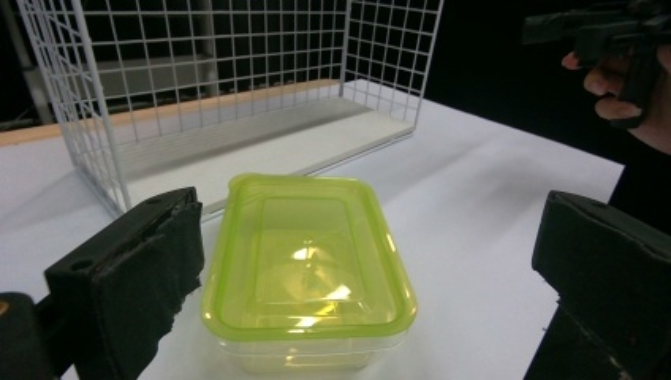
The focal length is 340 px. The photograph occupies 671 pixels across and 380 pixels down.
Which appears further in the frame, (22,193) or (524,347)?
(22,193)

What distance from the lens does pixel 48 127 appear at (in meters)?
0.416

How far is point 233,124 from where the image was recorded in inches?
17.74

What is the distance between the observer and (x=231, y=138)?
0.416 meters

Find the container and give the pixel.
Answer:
(307, 263)

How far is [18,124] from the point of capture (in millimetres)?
422

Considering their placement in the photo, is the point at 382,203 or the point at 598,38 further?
the point at 382,203

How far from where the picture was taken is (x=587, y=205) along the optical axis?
0.077 meters

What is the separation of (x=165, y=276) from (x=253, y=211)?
0.185 meters

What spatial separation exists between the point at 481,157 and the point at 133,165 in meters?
0.425

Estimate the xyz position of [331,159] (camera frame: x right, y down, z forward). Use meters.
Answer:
(-0.005, -0.036, 0.400)

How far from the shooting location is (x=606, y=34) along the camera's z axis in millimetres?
261

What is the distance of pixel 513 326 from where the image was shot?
237 millimetres

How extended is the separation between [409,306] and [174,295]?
134 millimetres

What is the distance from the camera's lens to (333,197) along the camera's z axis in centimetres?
28.1

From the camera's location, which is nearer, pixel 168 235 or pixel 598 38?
pixel 168 235

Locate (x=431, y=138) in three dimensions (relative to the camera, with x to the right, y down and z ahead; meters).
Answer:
(0.144, -0.078, 0.516)

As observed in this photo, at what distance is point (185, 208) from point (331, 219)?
0.624 feet
